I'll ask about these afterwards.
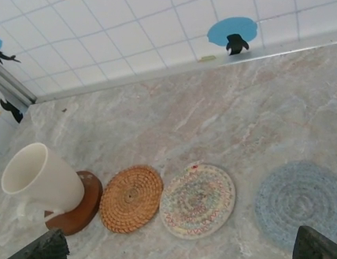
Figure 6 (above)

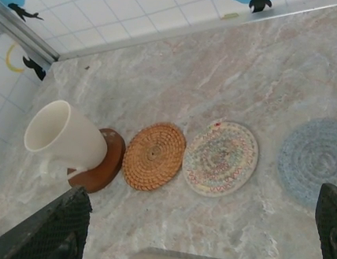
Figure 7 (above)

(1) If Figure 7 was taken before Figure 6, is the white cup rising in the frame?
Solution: no
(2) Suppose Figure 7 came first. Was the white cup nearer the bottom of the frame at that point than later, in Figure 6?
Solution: no
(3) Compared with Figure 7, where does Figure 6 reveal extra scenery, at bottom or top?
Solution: top
